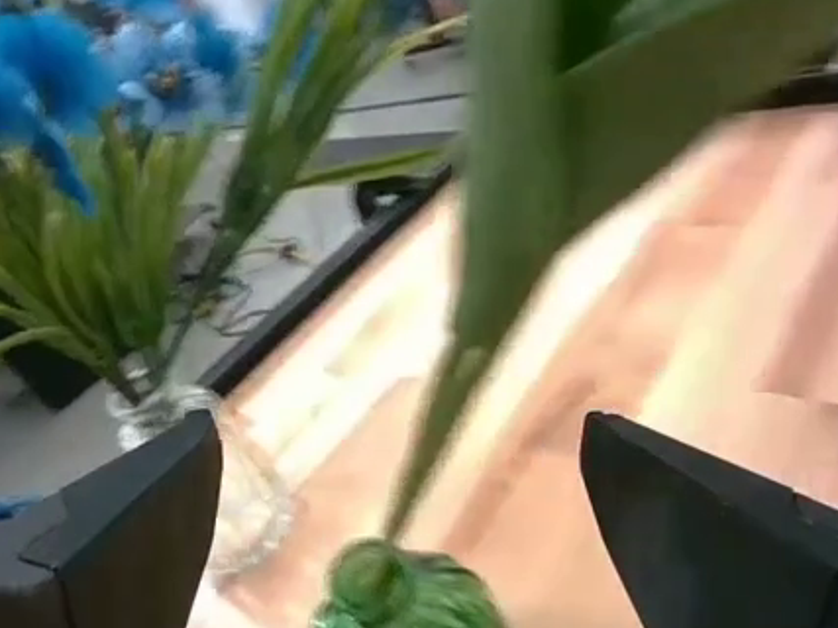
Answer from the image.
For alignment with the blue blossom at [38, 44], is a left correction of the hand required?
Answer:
Yes
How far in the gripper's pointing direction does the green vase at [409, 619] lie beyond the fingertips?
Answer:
About 6.3 centimetres
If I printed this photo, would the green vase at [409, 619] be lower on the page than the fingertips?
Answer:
Yes
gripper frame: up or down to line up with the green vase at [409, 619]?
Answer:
Down
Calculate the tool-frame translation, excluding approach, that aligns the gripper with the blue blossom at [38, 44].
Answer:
9.1 centimetres to the left; 6.9 centimetres up
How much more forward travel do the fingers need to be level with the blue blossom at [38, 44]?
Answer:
About 8.4 centimetres
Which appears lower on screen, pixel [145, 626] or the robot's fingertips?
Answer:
Pixel [145, 626]
